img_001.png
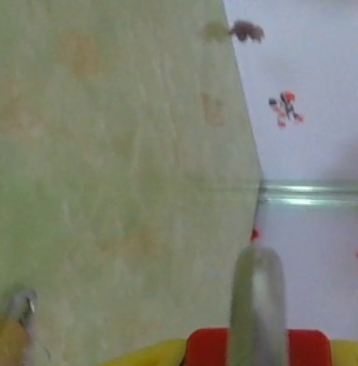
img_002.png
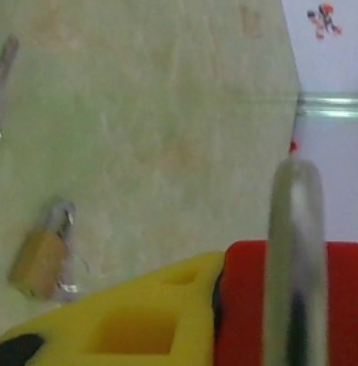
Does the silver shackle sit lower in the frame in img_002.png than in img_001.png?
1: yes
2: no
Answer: 2: no
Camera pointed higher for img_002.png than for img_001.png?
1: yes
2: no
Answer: 2: no
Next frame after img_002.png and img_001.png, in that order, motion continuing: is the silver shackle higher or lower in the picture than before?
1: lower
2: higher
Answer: 1: lower
